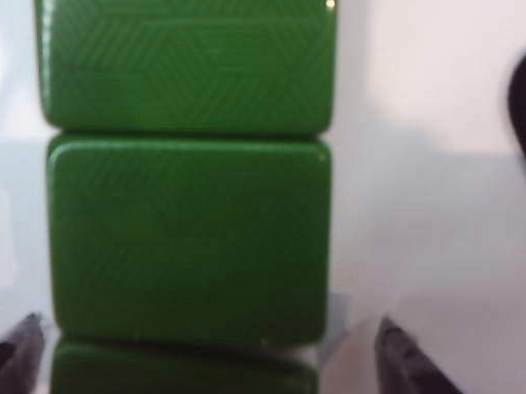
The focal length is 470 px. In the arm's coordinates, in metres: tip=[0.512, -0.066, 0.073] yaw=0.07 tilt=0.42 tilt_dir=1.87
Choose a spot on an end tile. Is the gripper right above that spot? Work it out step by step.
End tile: pixel (189, 241)
Going straight down, the gripper lands at: (205, 335)
Error right in the picture ≈ 0.002 m
Error up in the picture ≈ 0.026 m
Picture right, in the arm's axes = (cos(yaw), sin(yaw)) = (cos(0.07), sin(0.07)) = (0.998, 0.070)
Picture up, in the arm's axes = (-sin(yaw), cos(yaw)) = (-0.070, 0.998)
Move = error right * picture right + error up * picture up = 0.002 * (0.998, 0.070) + 0.026 * (-0.070, 0.998) = (0.000, 0.026) m
Goal = tip + move = (0.512, -0.066) + (0.000, 0.026) = (0.512, -0.040) m
Distance to move = sqrt(0.000^2 + 0.026^2) = 0.026 m
Lined up (within 0.02 m)? 0.026 >= 0.02, so no
